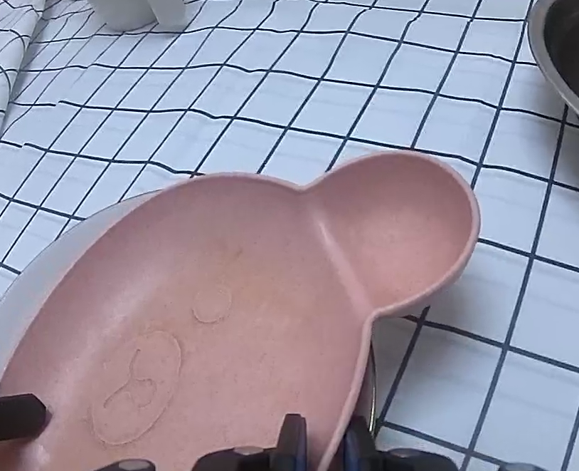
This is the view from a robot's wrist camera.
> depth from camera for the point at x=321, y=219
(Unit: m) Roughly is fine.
0.20m
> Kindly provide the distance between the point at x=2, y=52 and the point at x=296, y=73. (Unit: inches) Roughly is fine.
13in
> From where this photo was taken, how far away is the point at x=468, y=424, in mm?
195mm
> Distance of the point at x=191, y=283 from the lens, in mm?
214mm
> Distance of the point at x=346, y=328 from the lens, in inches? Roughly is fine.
7in
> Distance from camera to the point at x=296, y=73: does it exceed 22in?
No
